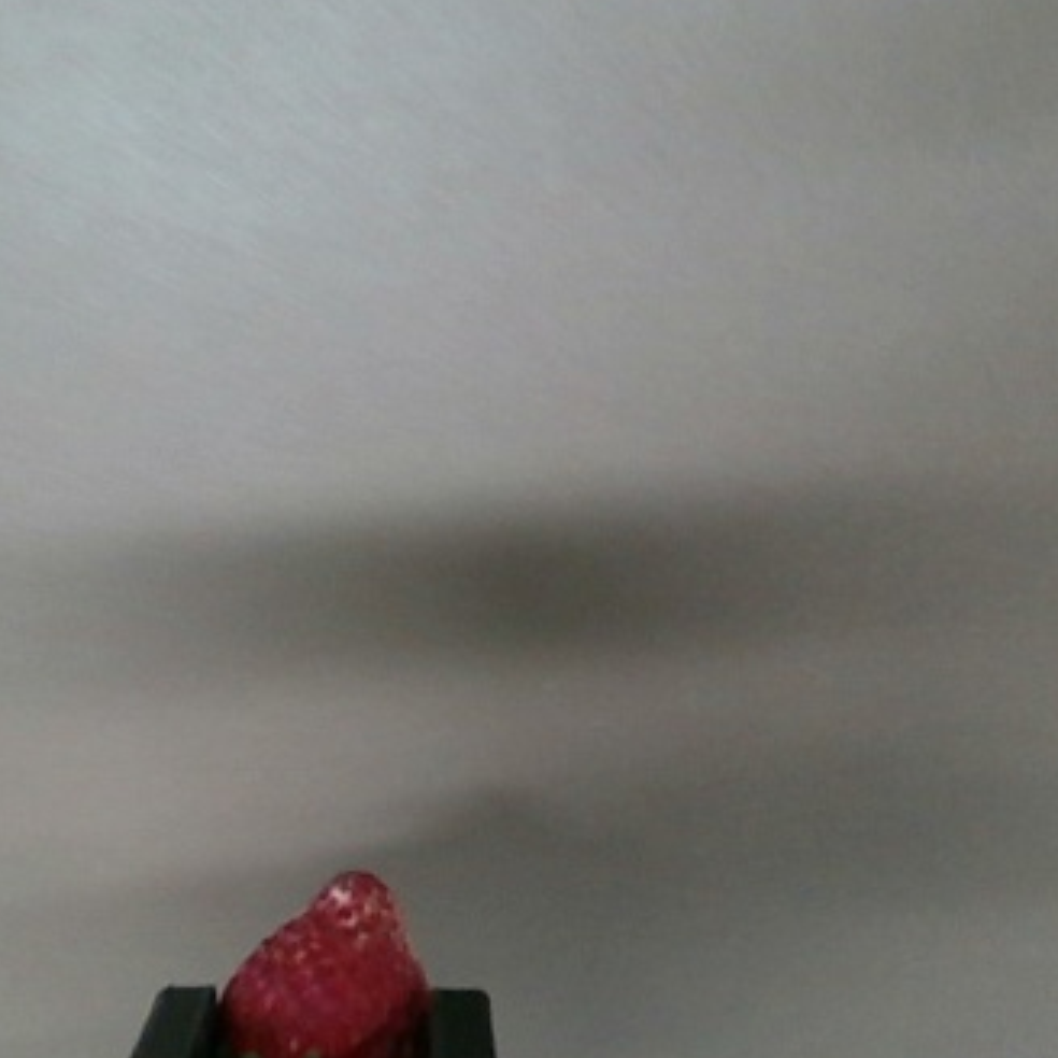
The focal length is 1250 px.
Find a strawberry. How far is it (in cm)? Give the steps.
Pixel: (327, 1011)
Endpoints: (220, 1025), (427, 1025)
Apparent size = 427 - 220 = 207 px
True size ≈ 2.5 cm
Depth = focal length · true size / apparent size = 1250 · 2.5 / 207 = 15.1 cm
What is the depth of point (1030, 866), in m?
0.246
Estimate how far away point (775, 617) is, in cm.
23.3
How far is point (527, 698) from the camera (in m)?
0.234
